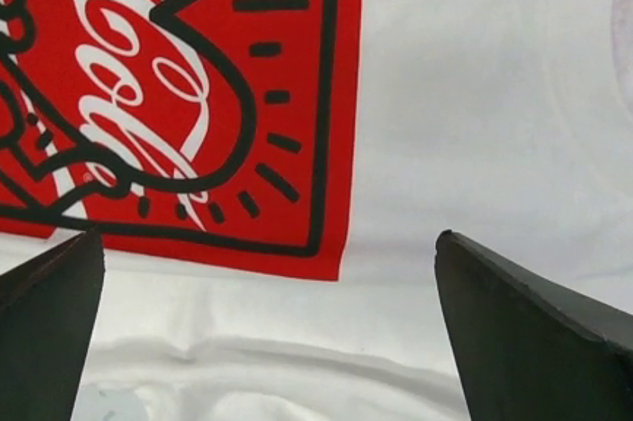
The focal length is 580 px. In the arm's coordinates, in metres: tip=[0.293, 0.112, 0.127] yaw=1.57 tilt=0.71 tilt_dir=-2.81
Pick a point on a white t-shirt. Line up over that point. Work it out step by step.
White t-shirt: at (272, 395)
Spot straight below the gripper: (342, 161)
Gap right in the picture ≈ -0.035 m
Gap up in the picture ≈ -0.127 m
Picture right, in the arm's axes = (cos(yaw), sin(yaw)) = (cos(1.57), sin(1.57)) = (0.001, 1.000)
Picture up, in the arm's axes = (-sin(yaw), cos(yaw)) = (-1.000, 0.001)
Move = gap right × picture right + gap up × picture up = -0.035 × (0.001, 1.000) + (-0.127) × (-1.000, 0.001) = (0.127, -0.035) m
New position = tip + move = (0.293, 0.112) + (0.127, -0.035) = (0.420, 0.077) m
Length of the move = √(0.127² + (-0.035)²) = 0.132 m
Lined up already (within 0.02 m)? 0.132 ≥ 0.02, so no
